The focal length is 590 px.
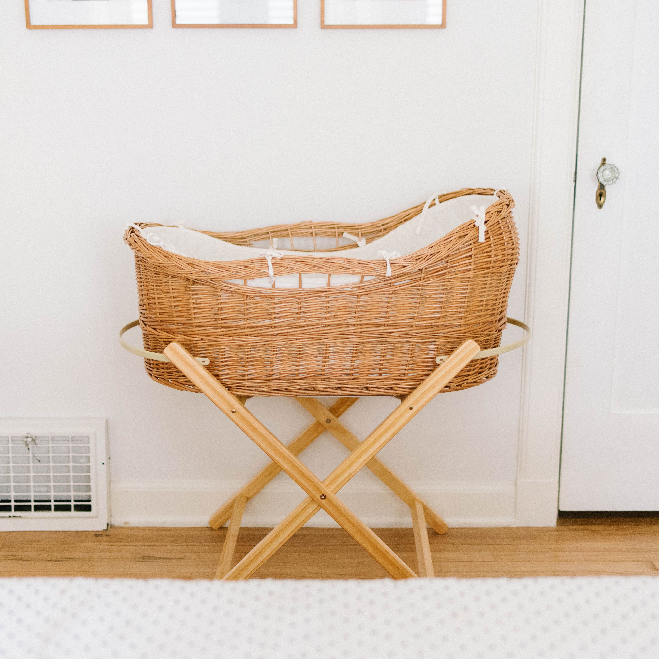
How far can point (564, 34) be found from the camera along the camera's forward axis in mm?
1467

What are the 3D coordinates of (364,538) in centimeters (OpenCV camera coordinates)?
(7, 44, 124)

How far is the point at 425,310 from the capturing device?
3.74ft

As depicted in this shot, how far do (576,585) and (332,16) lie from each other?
54.7 inches

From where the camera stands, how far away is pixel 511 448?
5.50 ft

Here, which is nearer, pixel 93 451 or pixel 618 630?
pixel 618 630

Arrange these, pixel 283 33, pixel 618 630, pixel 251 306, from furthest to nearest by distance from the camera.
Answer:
pixel 283 33, pixel 251 306, pixel 618 630

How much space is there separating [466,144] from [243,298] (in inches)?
30.9

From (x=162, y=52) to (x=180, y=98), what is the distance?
12cm

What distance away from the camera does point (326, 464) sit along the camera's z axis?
1674 mm

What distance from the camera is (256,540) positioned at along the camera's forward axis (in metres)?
1.61

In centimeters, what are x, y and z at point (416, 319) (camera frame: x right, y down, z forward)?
(17, -2, 114)

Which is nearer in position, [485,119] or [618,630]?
[618,630]

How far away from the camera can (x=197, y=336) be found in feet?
3.78

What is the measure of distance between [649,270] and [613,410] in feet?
1.30

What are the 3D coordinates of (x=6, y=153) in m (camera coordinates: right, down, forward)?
(-0.85, -0.46, 1.55)

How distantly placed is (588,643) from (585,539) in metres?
1.25

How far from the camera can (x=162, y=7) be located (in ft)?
4.85

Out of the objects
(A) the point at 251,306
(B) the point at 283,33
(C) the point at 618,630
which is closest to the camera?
(C) the point at 618,630

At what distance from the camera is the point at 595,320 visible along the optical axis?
1.62m

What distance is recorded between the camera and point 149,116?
5.02 ft

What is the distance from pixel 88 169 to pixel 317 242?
2.08 feet

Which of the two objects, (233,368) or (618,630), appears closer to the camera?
(618,630)
